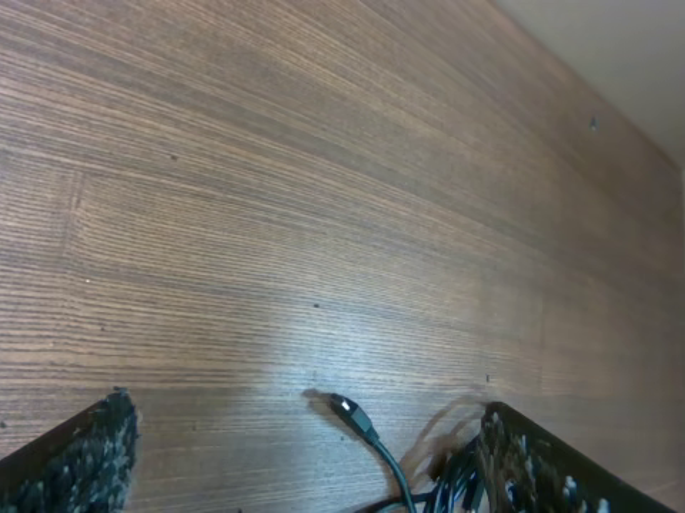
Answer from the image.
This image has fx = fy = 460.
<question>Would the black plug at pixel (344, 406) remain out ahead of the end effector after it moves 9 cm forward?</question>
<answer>yes</answer>
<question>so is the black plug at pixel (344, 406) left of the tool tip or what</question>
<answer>no</answer>
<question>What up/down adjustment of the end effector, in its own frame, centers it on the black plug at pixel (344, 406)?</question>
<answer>down: 15.2 cm</answer>
